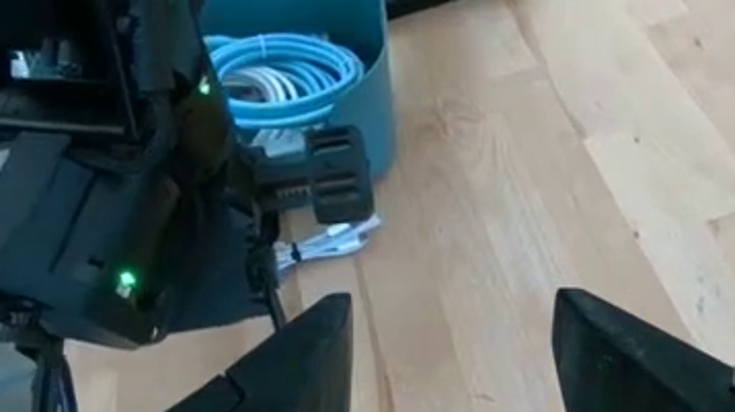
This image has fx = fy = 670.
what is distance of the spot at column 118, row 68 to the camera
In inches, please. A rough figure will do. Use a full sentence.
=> Along the camera's viewing axis, the spot at column 118, row 68 is 9 in out.
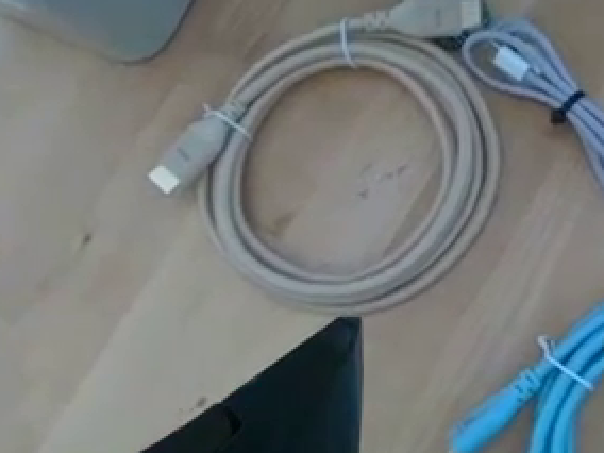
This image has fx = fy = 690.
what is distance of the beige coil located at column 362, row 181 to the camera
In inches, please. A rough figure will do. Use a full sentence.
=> Along the camera's viewing axis, the beige coil located at column 362, row 181 is 13 in out.
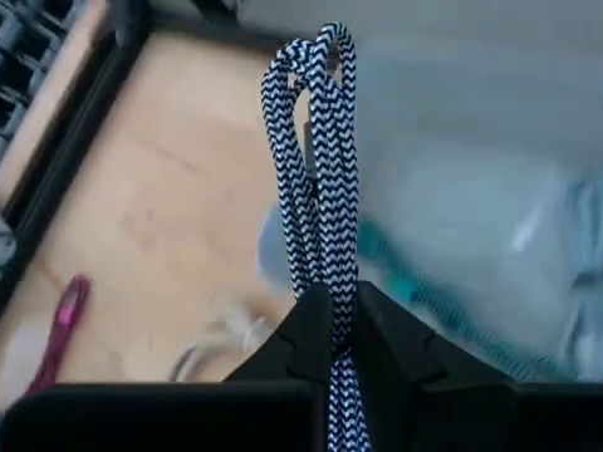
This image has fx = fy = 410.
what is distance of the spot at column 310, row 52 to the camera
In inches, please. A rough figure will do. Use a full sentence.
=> Along the camera's viewing axis, the spot at column 310, row 52 is 4 in out.
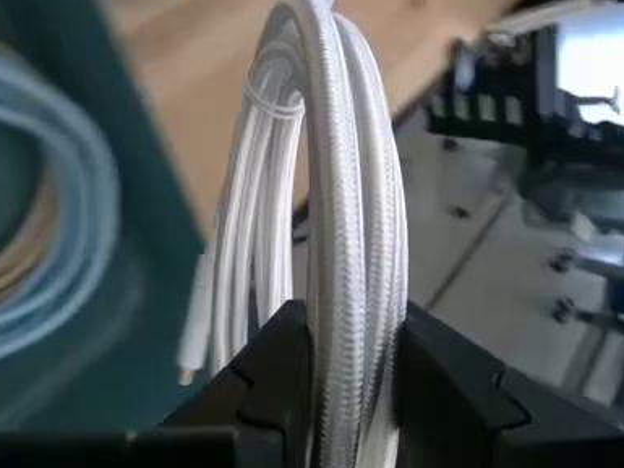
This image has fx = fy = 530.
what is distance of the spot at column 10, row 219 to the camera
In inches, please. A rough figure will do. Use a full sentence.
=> Along the camera's viewing axis, the spot at column 10, row 219 is 11 in out.
